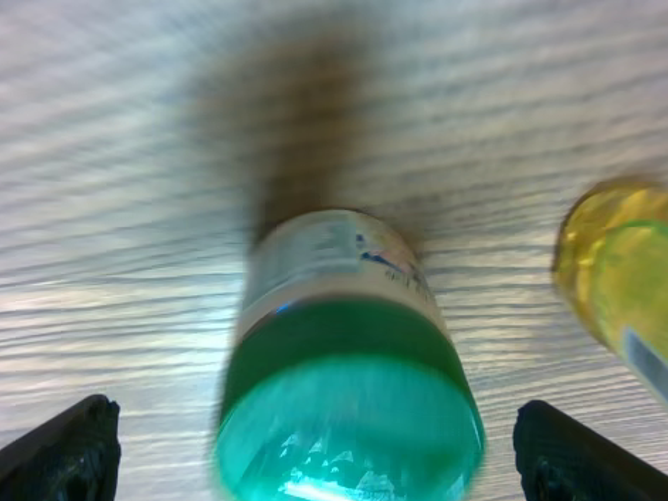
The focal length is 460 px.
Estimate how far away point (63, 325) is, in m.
0.187
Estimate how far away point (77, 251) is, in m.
0.172
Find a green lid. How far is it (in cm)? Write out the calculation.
Position in the image: (351, 433)
Endpoints: (223, 404), (474, 404)
Size in pixels = 474 − 223 = 251 px
True size ≈ 5.8 cm
Distance = focal length × true size ÷ size in pixels = 460 × 5.8 ÷ 251 = 10.6 cm
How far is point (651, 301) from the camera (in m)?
0.133
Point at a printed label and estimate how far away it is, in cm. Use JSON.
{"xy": [331, 254], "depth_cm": 13.2}
